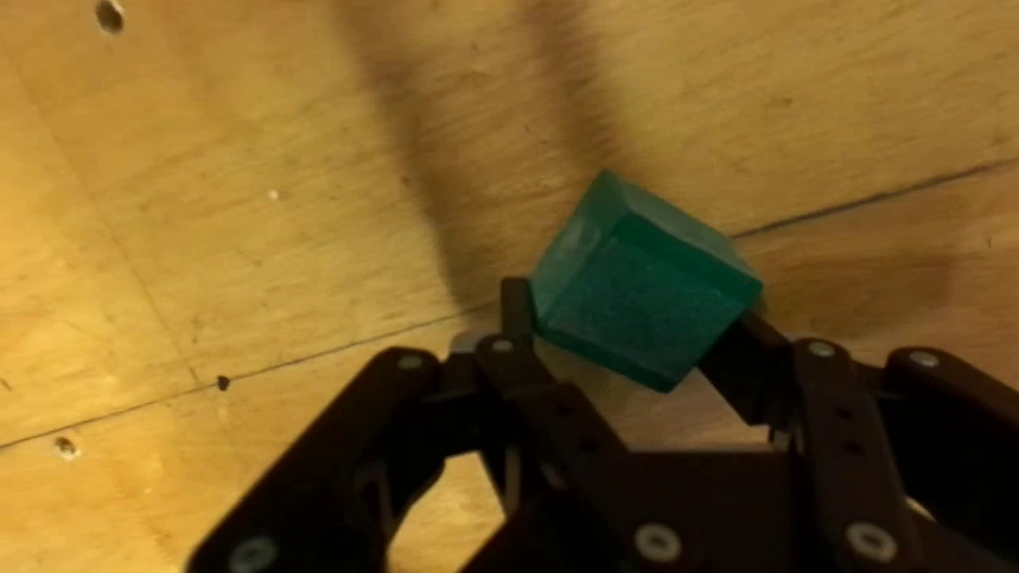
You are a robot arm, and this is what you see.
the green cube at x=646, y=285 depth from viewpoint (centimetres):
14
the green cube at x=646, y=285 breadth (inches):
2
